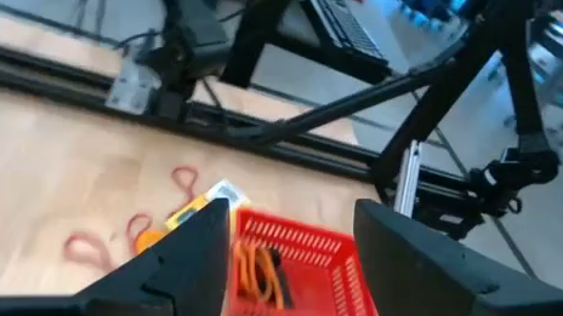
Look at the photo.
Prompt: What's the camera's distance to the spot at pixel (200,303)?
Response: 7.3 cm.

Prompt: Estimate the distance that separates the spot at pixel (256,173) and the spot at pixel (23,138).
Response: 29.9 cm.

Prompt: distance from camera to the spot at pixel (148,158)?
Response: 50.2 cm.

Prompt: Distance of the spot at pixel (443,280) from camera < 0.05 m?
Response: No.

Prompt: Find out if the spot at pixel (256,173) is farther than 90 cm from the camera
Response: No.

